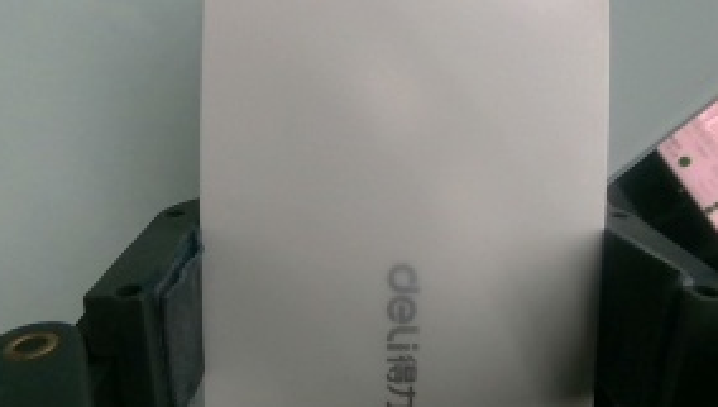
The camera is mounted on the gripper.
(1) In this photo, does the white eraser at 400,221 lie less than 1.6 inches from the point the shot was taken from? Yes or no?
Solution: no
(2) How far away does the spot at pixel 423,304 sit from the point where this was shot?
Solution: 88 millimeters
